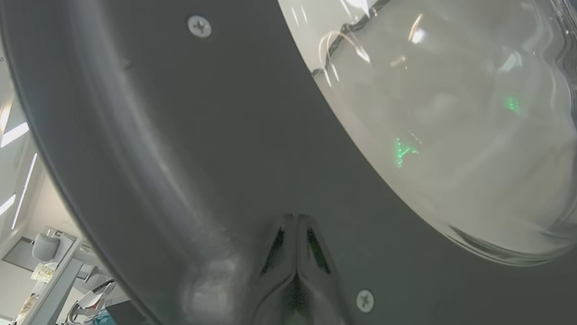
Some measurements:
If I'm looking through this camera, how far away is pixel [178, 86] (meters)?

It's about 0.117 meters away.

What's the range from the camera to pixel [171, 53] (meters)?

Close to 0.118 meters.

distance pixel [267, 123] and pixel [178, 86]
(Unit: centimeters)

Somewhere around 3.5 centimeters.

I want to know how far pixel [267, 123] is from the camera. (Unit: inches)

Looks like 5.1 inches.

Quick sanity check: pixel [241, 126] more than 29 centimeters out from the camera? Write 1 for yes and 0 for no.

0

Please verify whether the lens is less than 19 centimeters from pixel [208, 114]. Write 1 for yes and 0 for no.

1

